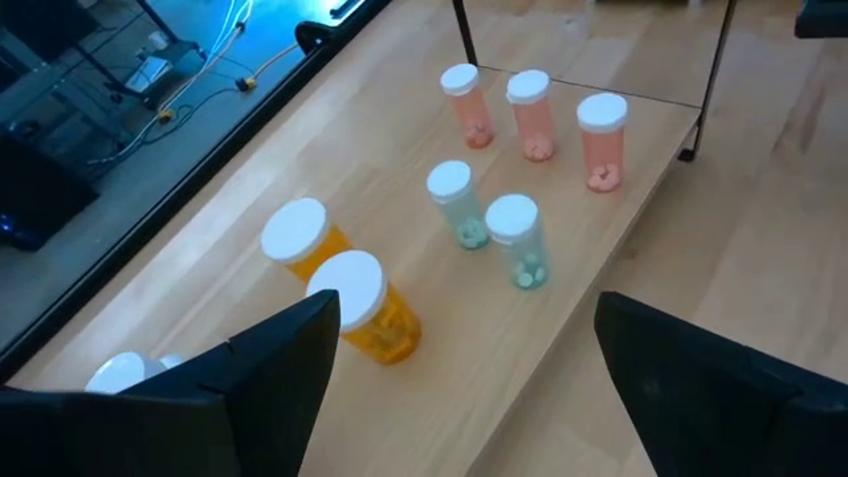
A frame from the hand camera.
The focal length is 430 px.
Query: Is the white cap at (349, 273) out of reach for the gripper fingertips if they can only go 3 inches in a straight line?
A: Yes
B: No
Result: A: Yes
Query: Looking through the camera, how would the bottle at (452, 192) have to move, left/right, up/down and forward/back, to end up at the white cap at (349, 273)?
A: 2.2 inches to the left, 1.7 inches up, 0.6 inches back
B: 2.2 inches to the right, 1.7 inches down, 0.6 inches back
C: 2.2 inches to the right, 1.7 inches up, 0.6 inches back
D: 2.2 inches to the left, 1.7 inches down, 0.6 inches back
Result: D: 2.2 inches to the left, 1.7 inches down, 0.6 inches back
